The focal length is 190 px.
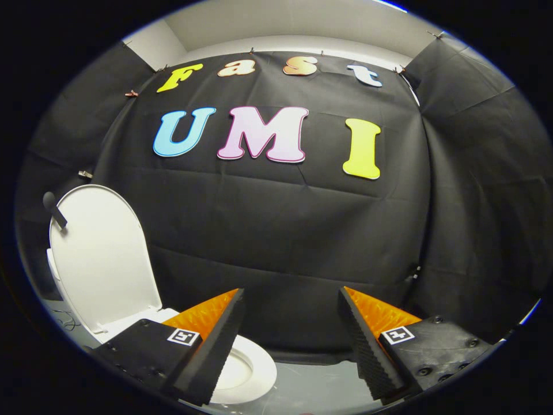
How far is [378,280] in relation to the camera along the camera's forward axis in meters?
0.628

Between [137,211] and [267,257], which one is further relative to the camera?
[137,211]

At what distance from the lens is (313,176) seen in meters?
0.706

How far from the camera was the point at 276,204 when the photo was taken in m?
0.697

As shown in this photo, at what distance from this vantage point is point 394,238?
650mm

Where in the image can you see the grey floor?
(313, 387)

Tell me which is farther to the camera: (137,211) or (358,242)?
(137,211)

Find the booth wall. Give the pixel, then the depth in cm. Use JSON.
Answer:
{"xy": [289, 231], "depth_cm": 67.9}

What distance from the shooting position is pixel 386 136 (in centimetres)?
71.8

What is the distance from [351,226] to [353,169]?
26.3 cm

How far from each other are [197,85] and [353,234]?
1269 mm

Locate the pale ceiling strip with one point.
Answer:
[289,29]

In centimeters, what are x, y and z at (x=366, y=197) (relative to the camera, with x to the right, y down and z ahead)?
(35.2, -4.6, 68.1)

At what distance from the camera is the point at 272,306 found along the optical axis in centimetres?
63.6

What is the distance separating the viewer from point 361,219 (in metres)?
0.670

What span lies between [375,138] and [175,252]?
1.038m

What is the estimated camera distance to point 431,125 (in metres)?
0.630

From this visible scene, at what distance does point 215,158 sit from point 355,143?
594 millimetres

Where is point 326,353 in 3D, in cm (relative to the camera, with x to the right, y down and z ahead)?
(20.8, 75.8, 58.5)
